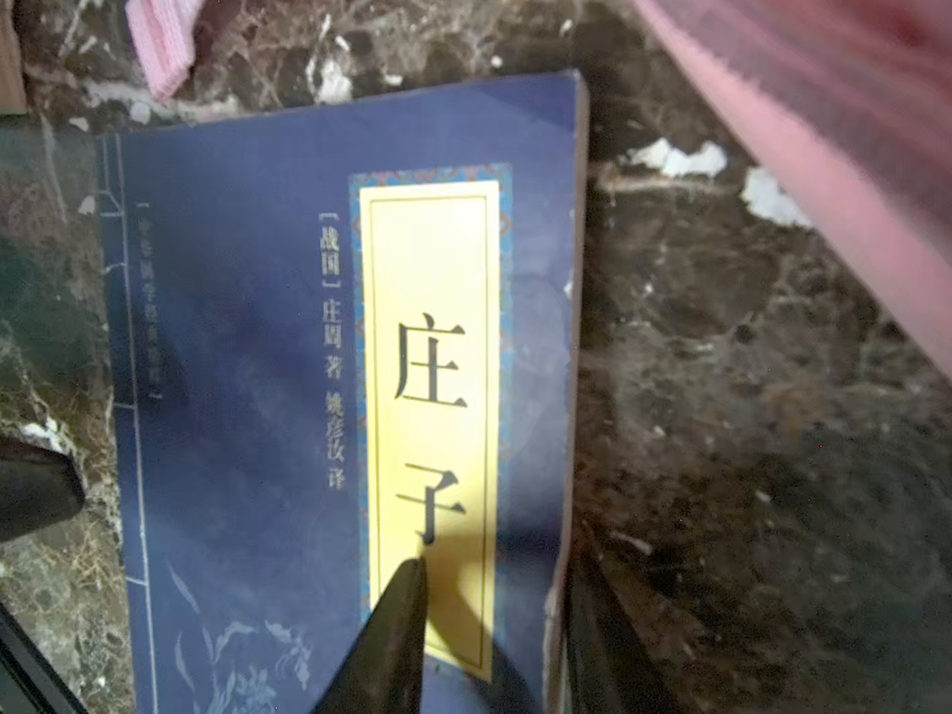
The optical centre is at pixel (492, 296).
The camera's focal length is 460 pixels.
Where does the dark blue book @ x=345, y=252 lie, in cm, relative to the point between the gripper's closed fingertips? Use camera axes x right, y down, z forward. (-2.9, -6.3, 0.0)
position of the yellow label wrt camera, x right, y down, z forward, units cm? (-1.1, -1.2, 8.6)
